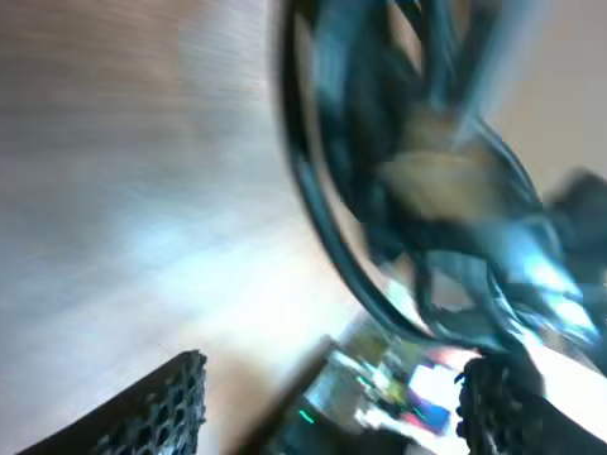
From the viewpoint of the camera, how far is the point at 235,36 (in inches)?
6.09

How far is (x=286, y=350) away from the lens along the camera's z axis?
34.9cm

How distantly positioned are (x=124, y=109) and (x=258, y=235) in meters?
0.111

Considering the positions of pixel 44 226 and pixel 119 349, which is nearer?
pixel 44 226

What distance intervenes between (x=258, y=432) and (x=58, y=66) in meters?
0.356

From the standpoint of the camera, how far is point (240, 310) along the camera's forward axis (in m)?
0.250

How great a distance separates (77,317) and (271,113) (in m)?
0.114

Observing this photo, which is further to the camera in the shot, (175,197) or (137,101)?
(175,197)

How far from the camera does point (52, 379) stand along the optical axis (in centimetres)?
15.4

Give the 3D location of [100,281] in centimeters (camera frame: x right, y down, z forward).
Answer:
(-7.2, 1.9, 15.2)

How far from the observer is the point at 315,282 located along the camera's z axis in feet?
1.109

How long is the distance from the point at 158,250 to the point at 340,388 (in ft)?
1.384

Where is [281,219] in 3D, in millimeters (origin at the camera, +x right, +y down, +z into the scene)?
(-12, -5, 245)

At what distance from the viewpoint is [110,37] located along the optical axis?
118 millimetres

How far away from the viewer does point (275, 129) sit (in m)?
0.200

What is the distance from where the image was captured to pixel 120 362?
18.0 centimetres

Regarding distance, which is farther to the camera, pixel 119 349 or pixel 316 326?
pixel 316 326

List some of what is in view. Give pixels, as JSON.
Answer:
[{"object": "cables", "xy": [353, 190]}]
